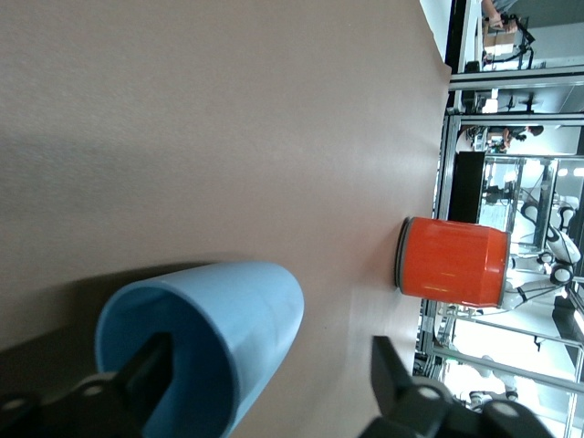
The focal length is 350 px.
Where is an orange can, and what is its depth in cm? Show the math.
Location: (449, 262)
Opposite edges: (445, 301), (458, 222)
Span in the image = sqrt((458 - 445)^2 + (301 - 222)^2) = 80 px
Real span ≈ 16.0 cm
Distance from the camera = focal length * real span / span in the image = 350 * 16.0 / 80 = 70.0 cm
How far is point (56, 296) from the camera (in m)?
0.147
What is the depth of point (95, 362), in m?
0.167
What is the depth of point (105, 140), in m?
0.158
